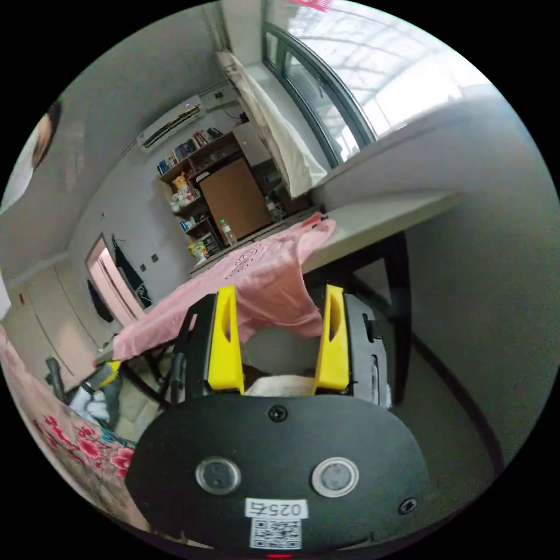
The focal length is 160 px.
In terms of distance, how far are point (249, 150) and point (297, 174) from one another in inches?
27.33

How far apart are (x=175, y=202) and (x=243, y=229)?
0.888 m

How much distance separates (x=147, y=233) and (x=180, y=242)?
0.579 meters

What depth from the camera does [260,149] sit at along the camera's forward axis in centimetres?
126.8

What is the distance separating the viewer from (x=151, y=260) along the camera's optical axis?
72.75 inches

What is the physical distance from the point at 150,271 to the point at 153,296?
38.5cm

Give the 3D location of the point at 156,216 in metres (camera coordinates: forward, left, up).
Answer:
(1.628, 1.625, 0.890)

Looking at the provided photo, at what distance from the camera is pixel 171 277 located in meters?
1.946

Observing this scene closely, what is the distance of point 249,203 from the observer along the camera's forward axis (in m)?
1.434

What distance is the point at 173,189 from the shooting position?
60.14 inches

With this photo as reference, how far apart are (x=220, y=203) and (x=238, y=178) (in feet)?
0.997

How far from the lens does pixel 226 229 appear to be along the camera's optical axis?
142.0 cm

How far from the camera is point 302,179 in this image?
1072 mm

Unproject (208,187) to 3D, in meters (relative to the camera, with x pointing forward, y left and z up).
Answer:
(1.387, 0.749, 0.992)

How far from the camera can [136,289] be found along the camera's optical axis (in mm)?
1922

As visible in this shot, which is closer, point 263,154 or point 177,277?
point 263,154

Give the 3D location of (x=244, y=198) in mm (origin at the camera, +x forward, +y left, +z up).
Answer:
(1421, 366, 843)

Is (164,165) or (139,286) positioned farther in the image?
(139,286)

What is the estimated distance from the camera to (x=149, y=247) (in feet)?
5.826

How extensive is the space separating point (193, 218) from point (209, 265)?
0.711 m
